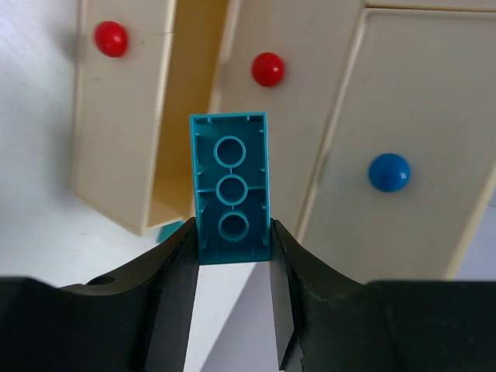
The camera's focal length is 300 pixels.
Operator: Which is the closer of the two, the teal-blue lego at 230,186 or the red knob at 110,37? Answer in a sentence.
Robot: It looks like the teal-blue lego is nearer.
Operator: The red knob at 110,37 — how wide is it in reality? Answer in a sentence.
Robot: My estimate is 1.8 centimeters.
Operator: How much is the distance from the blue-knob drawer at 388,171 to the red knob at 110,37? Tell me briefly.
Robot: Just about 16.4 centimeters.
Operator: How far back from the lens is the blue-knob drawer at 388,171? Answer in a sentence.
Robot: I'd estimate 14.5 centimeters.
